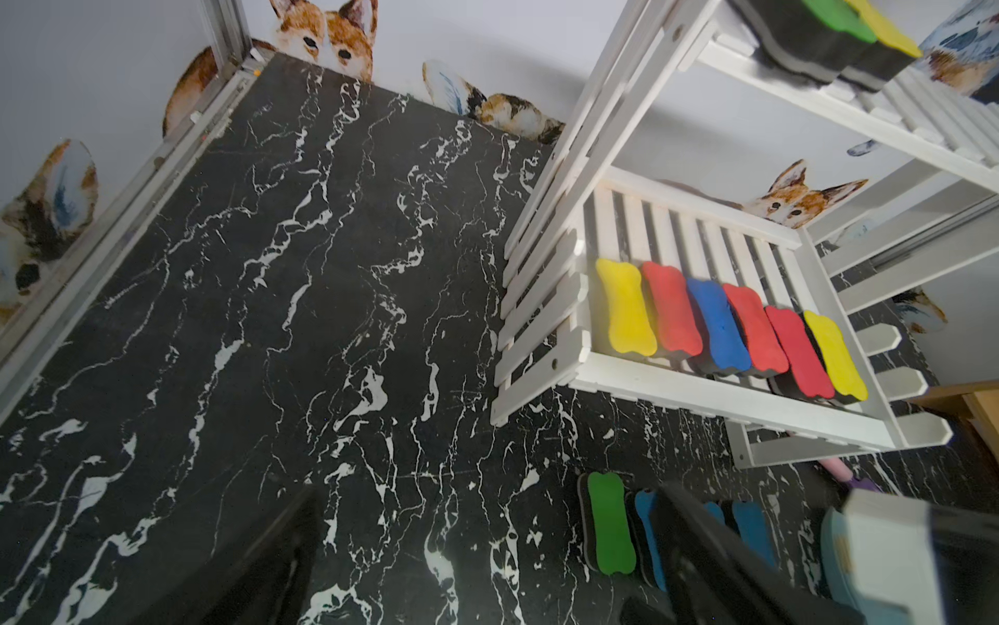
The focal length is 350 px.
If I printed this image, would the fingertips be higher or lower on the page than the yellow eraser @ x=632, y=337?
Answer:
lower
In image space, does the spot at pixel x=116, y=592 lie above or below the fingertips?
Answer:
below
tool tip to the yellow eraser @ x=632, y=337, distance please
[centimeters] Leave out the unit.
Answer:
17
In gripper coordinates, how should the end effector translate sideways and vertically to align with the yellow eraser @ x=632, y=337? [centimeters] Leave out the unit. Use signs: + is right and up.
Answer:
(10, -3)
